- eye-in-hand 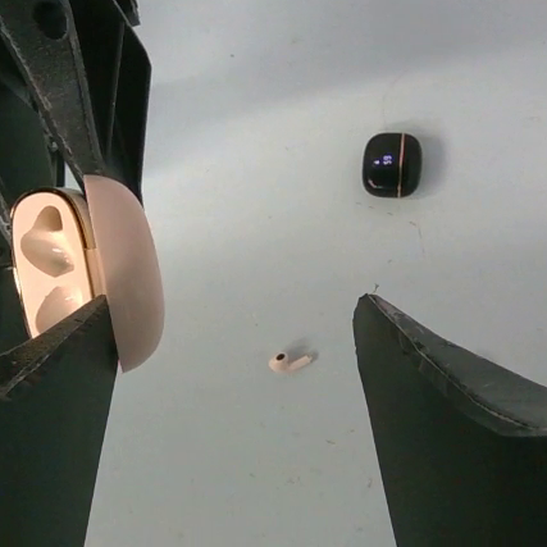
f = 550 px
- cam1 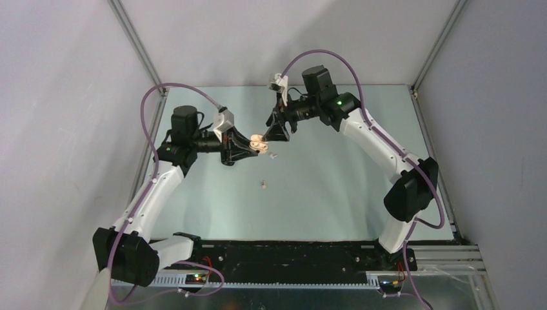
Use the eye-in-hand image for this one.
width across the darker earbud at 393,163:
5 centimetres
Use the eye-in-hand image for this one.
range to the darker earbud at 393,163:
42 centimetres
